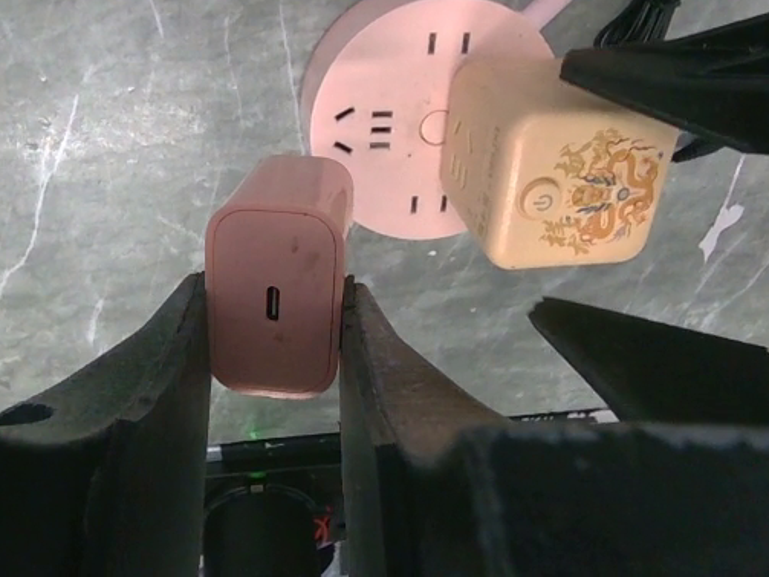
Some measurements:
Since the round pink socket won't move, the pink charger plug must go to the right in the image to meet it.
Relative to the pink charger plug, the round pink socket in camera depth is farther.
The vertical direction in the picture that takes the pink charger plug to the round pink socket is up.
